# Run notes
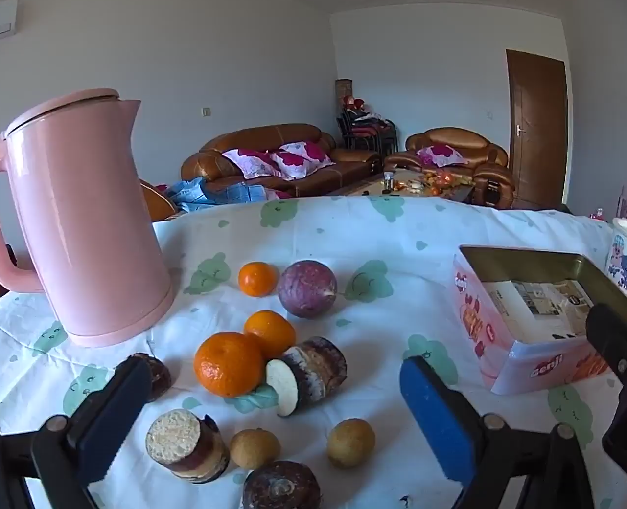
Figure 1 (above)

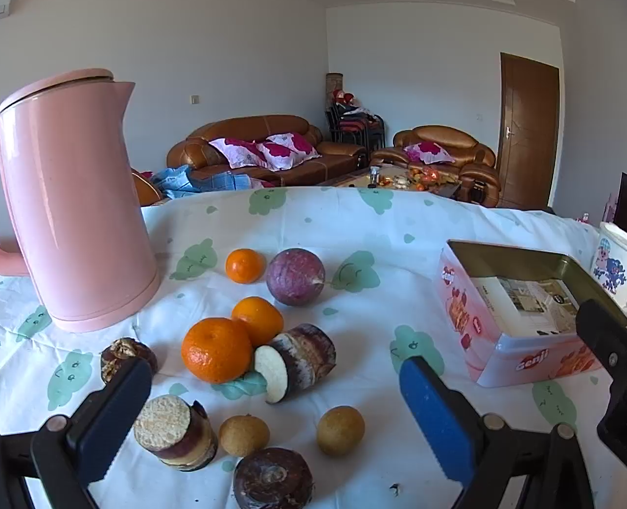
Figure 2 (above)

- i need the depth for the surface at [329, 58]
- 157.9 inches
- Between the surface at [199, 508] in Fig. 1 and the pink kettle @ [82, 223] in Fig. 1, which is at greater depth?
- The pink kettle @ [82, 223] in Fig. 1
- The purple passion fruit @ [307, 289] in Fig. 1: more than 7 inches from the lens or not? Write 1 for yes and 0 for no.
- 1
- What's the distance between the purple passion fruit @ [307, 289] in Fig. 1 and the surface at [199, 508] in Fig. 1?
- 7.1 inches
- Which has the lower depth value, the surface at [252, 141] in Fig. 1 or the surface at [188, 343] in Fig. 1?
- The surface at [188, 343] in Fig. 1
